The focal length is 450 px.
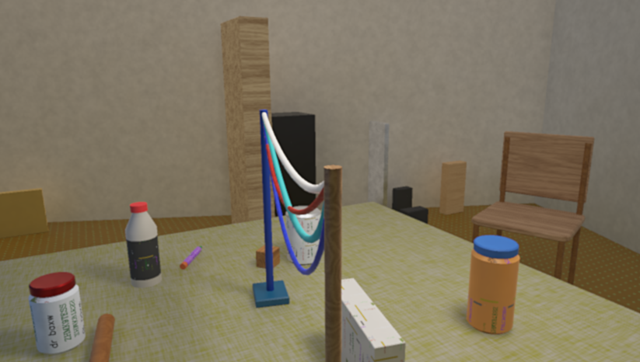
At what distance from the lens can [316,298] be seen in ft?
2.625

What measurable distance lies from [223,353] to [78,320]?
0.220m

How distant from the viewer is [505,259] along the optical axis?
2.146ft

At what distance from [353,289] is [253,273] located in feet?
1.103

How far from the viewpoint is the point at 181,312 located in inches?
29.82

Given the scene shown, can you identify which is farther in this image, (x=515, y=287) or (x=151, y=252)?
(x=151, y=252)

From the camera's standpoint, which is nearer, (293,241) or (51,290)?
(51,290)

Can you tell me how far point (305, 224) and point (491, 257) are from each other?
0.385 metres

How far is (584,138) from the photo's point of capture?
2173 millimetres

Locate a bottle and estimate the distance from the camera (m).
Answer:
(142,248), 0.832 m

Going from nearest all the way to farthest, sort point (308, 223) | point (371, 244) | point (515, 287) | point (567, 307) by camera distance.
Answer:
point (515, 287), point (567, 307), point (308, 223), point (371, 244)

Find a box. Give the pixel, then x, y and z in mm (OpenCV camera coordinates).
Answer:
(367, 332), at (55, 177, 520)

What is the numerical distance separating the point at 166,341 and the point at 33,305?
18.7 centimetres

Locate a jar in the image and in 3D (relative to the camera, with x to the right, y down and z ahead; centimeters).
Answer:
(56,313), at (-36.9, 18.6, 62.9)

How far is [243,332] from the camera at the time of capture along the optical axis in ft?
2.289

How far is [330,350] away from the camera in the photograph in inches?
13.22

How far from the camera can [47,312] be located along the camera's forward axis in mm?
625

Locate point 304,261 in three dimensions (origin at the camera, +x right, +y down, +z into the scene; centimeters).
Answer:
(-3.3, 16.8, 93.6)

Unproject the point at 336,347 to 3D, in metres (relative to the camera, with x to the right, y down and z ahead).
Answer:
(0.012, 0.125, 0.335)

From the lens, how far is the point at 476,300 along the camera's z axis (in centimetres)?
68.3
